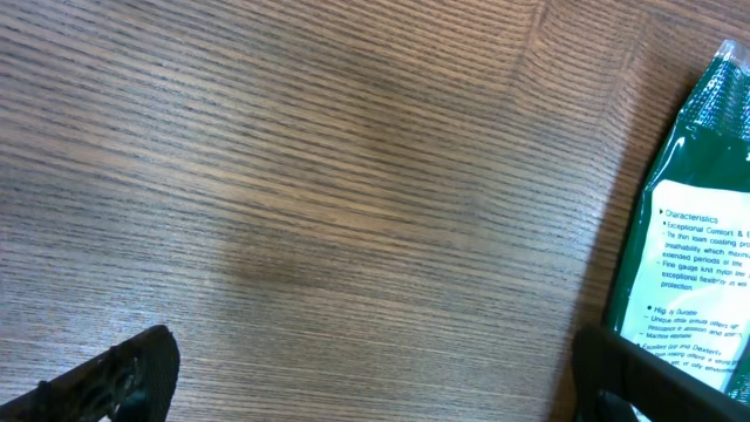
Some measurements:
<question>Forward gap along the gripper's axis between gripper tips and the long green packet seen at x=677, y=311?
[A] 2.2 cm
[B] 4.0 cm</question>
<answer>B</answer>
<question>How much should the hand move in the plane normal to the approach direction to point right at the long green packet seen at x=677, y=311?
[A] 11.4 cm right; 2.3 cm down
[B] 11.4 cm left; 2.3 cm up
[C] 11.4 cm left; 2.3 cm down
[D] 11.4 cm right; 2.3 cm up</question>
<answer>A</answer>
